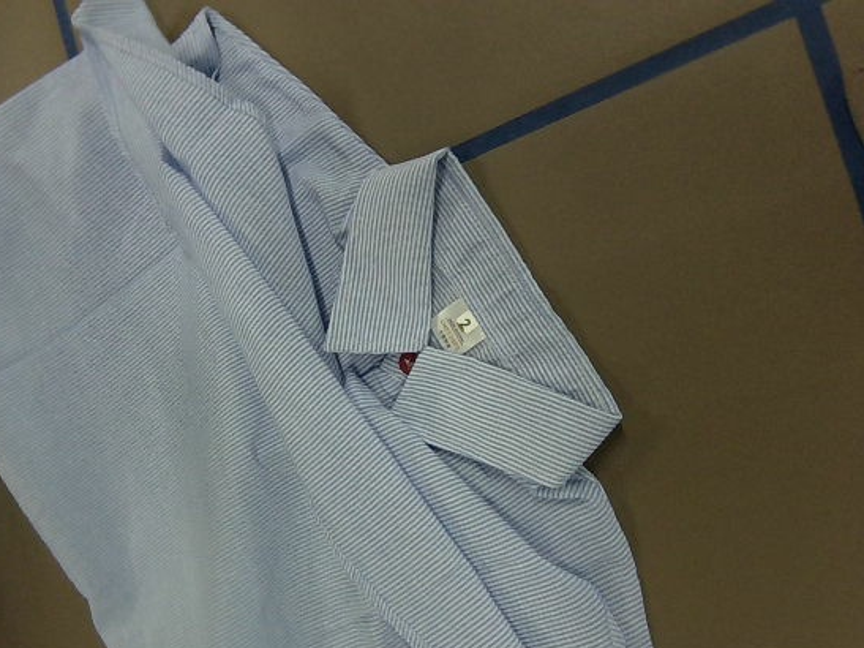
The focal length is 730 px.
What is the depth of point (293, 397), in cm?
39.7
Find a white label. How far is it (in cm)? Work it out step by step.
Pixel: (457, 331)
Edges: (444, 310), (470, 348)
Apparent span = √((470 − 444)² + (348 − 310)²) = 46 px
True span ≈ 2.4 cm
Depth = focal length × true span ÷ apparent span = 730 × 2.4 ÷ 46 = 38.1 cm
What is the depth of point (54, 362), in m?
0.492
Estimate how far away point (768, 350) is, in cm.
32.9
